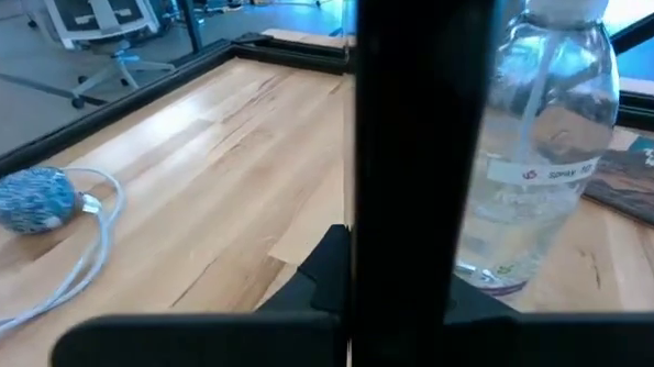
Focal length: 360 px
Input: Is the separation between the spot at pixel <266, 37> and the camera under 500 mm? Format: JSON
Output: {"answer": false}
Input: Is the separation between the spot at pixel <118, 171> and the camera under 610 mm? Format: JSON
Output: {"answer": true}
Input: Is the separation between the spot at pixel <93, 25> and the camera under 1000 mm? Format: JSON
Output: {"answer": false}
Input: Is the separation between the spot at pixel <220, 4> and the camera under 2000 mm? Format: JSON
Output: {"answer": false}
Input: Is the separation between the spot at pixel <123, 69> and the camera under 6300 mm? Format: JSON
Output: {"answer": true}
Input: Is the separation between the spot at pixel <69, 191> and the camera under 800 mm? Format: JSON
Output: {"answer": true}
